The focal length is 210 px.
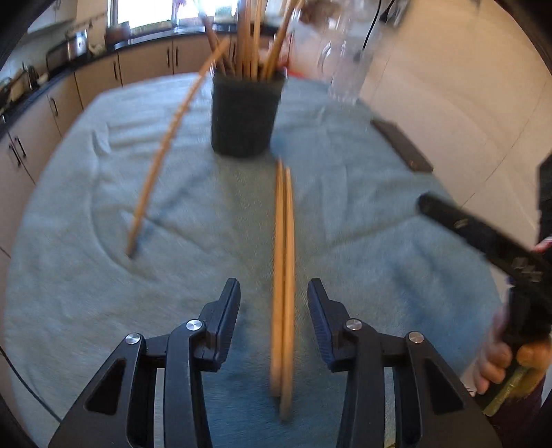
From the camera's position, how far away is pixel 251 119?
0.629 feet

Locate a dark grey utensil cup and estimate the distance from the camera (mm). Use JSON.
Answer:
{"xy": [244, 114], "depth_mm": 185}

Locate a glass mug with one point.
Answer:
(344, 69)

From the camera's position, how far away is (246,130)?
7.93 inches

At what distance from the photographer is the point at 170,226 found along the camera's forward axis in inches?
6.71

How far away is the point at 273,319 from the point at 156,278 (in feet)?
0.31

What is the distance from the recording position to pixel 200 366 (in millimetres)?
64

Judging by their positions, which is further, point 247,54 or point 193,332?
point 247,54

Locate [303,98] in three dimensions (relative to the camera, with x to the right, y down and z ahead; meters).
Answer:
(0.061, -0.274, 0.381)

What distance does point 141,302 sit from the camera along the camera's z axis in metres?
0.13

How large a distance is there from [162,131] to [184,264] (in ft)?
0.68

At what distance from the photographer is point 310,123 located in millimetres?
316

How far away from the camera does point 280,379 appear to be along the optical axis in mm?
114

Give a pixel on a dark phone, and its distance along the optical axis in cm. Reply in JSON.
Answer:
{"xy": [400, 145], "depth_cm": 34.0}

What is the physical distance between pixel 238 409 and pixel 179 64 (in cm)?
154.0

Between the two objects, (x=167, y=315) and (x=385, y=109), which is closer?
(x=167, y=315)

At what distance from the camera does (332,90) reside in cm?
43.0

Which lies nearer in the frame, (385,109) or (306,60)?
(385,109)

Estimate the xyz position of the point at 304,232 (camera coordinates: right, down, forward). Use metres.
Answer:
(0.028, 0.003, 0.192)

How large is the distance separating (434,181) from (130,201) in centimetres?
47.2
